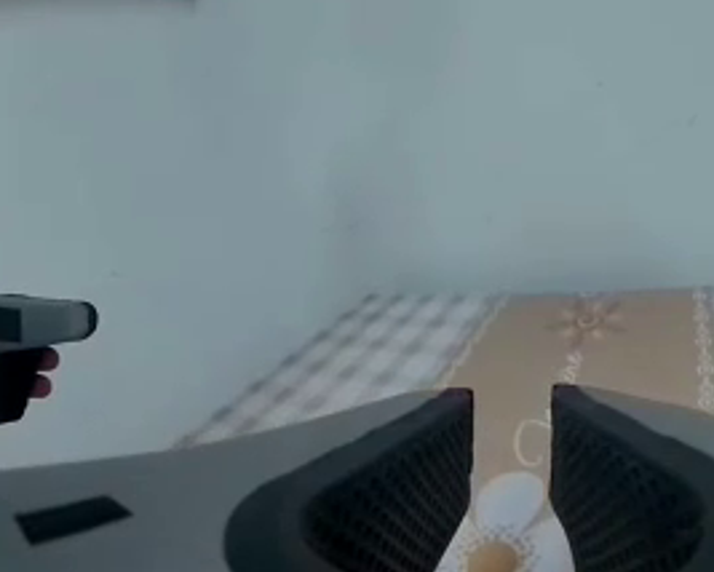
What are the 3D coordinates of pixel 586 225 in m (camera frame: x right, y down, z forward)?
(0.374, -0.090, 0.590)

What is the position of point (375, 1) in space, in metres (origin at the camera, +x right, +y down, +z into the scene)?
(-0.001, -0.530, 0.665)

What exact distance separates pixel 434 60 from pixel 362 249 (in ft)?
1.520

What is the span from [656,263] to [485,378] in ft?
1.157

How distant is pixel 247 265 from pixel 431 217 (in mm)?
602

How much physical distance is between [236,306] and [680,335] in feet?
3.468

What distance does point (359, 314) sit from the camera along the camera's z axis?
82.1cm

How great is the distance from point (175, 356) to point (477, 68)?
96.6 centimetres

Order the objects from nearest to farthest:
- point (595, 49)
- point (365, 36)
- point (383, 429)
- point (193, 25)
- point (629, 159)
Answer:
point (383, 429) < point (595, 49) < point (629, 159) < point (365, 36) < point (193, 25)

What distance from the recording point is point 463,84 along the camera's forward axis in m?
0.625

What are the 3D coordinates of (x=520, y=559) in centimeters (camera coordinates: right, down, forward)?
(10.5, 21.9, 28.0)

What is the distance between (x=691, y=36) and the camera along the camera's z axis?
35.2cm

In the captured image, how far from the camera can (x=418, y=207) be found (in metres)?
0.807

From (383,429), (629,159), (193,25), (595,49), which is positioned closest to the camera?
(383,429)

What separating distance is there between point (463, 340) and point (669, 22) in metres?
0.568

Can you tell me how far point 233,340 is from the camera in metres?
1.173

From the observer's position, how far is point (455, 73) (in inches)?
24.64

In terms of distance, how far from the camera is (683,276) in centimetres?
51.3

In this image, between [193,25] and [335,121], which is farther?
[193,25]

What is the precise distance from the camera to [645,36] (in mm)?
396

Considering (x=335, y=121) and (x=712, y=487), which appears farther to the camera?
(x=335, y=121)

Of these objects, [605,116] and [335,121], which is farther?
[335,121]

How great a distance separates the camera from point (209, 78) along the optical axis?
3.597ft
